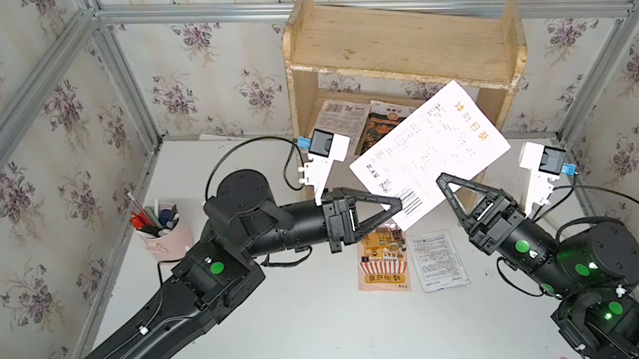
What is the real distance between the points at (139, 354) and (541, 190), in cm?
47.4
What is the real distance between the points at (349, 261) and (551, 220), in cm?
50.0
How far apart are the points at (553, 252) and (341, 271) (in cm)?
53.1
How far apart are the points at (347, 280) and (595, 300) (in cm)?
56.0
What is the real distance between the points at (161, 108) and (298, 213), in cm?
83.0
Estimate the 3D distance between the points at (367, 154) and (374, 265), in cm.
48.0
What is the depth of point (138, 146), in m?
1.206
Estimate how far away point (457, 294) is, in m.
0.942
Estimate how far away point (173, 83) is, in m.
1.129
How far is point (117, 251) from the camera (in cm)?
105.2
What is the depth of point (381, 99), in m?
1.002
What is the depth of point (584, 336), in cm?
48.3
